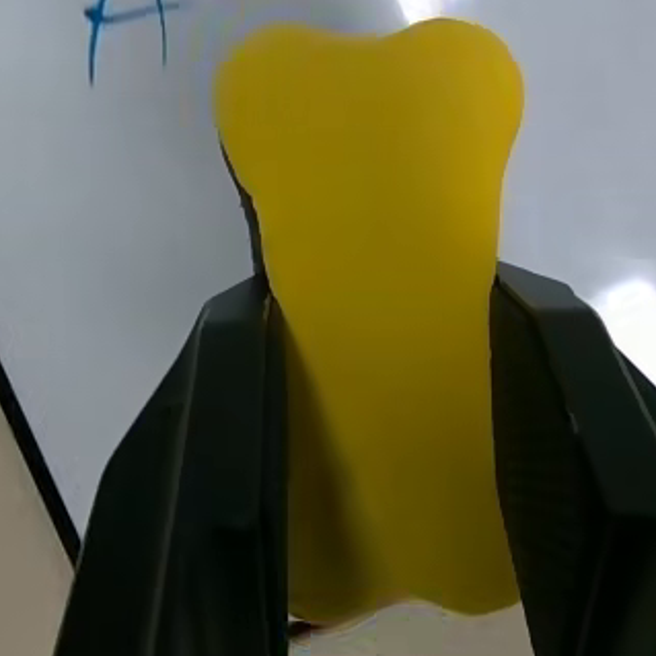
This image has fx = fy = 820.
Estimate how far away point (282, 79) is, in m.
0.092
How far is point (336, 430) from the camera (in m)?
0.090
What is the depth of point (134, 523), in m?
0.063
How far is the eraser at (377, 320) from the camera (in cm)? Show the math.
Real span ~ 6.3 cm
Endpoints: (366, 36), (388, 603)
Apparent span = sqrt((388 - 366)**2 + (603 - 36)**2) = 567 px
Depth = focal length * real span / apparent span = 820 * 6.3 / 567 = 9.1 cm
